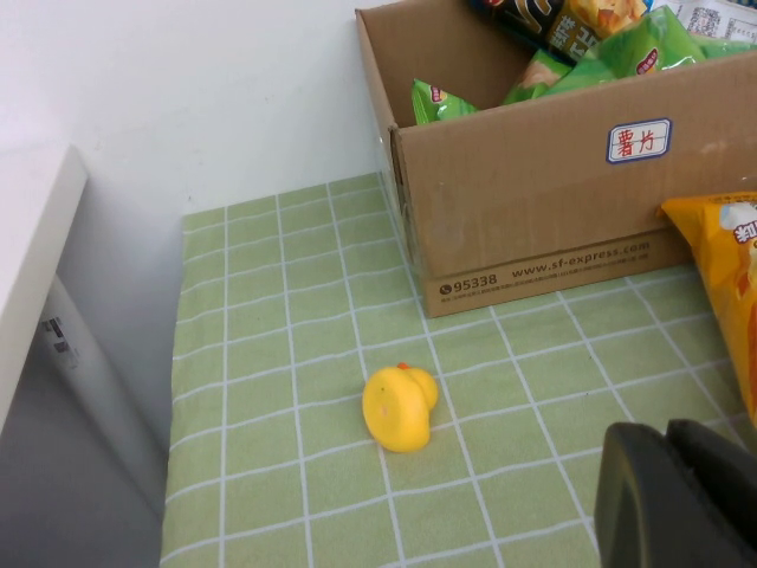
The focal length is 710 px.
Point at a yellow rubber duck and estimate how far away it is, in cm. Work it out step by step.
Pixel: (401, 406)
Edges: (396, 367), (396, 451)
Apparent span = 451 − 367 = 84 px
Physical span ≈ 4.9 cm
Depth = focal length × physical span ÷ apparent span = 710 × 4.9 ÷ 84 = 41.4 cm
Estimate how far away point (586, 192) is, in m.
0.44
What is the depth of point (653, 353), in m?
0.44
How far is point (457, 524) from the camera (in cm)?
37.8
